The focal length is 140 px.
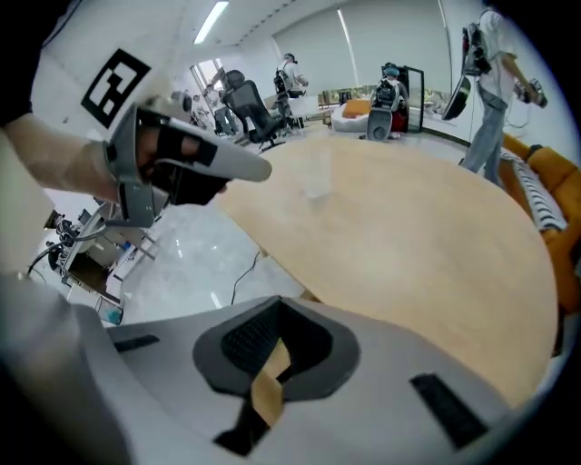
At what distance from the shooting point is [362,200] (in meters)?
0.222

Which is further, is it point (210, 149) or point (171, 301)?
point (171, 301)

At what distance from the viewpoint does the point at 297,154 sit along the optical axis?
1.457 feet

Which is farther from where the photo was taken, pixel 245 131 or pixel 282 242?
pixel 245 131

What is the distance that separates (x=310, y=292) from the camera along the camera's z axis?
0.157 metres

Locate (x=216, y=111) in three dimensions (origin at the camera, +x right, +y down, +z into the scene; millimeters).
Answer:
(-1859, -3365, 2846)

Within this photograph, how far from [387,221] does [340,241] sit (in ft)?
0.270

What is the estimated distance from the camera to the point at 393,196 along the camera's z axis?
0.205 metres

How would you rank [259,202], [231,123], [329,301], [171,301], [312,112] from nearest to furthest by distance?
1. [329,301]
2. [259,202]
3. [171,301]
4. [312,112]
5. [231,123]

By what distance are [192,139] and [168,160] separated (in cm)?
2.6

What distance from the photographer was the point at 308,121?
257.1 centimetres

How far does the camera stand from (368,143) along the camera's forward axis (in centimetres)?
37.2

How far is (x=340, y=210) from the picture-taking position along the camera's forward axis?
0.223m

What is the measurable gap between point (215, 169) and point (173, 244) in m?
1.486

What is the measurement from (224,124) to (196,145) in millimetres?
4652

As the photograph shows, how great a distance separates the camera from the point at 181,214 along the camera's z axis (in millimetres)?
1559

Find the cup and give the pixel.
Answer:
(315, 180)

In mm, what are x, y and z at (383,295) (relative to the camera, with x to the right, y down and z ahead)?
(111, 71, 124)
